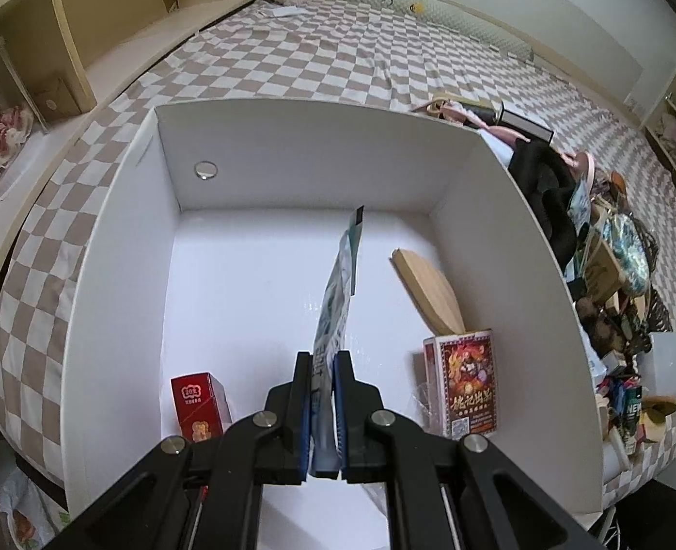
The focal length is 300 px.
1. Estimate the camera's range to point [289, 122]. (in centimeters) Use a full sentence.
Point [289, 122] sits 18.9 centimeters from the camera.
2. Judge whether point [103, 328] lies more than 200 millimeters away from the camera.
No
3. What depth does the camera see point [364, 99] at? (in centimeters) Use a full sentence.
In camera coordinates, point [364, 99] has a depth of 40.5 centimeters.
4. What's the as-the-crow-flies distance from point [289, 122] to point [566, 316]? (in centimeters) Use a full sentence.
Taking depth into account, point [289, 122] and point [566, 316] are 22.4 centimeters apart.
